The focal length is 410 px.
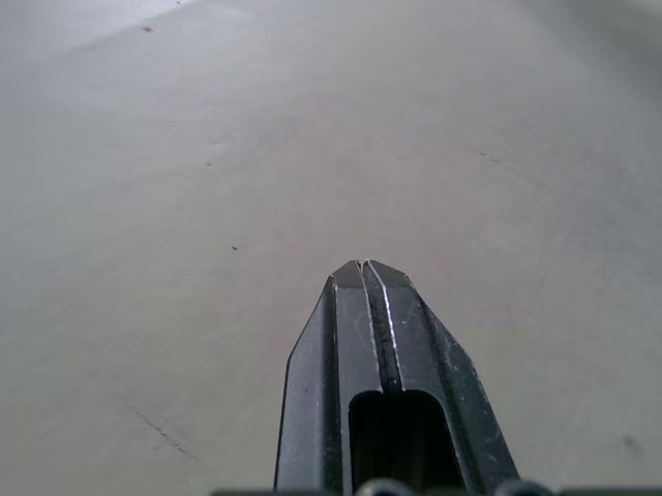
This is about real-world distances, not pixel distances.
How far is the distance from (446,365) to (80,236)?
99 millimetres

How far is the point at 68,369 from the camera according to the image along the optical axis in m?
0.092

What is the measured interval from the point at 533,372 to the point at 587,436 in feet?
0.061

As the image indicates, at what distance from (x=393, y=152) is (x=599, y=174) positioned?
7.9cm

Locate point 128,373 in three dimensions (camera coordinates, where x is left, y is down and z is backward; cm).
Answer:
(4.7, 3.0, -9.4)

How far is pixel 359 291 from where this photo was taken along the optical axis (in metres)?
0.077

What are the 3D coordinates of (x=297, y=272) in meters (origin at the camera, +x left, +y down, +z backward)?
(0.009, 0.007, -0.115)

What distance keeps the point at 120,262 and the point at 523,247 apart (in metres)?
0.121

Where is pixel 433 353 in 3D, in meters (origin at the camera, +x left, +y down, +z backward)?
(-0.017, 0.017, -0.065)

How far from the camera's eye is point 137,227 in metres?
0.114

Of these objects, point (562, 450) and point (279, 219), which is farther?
point (279, 219)

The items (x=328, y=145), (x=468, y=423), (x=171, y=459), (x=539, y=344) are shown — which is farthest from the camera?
(x=328, y=145)

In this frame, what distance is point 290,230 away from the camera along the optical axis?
0.121 meters

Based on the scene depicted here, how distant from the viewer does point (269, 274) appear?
113mm

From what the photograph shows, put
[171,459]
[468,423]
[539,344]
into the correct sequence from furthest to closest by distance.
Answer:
[539,344] > [171,459] > [468,423]

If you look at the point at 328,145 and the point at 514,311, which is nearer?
the point at 514,311

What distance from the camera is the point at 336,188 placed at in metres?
0.133

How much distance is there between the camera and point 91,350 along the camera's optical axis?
95 millimetres

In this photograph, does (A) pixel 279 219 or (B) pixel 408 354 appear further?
(A) pixel 279 219

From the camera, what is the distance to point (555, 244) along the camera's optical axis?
135 mm

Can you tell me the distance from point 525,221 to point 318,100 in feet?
0.289

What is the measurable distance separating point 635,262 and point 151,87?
17.9 centimetres

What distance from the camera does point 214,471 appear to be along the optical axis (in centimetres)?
8.6
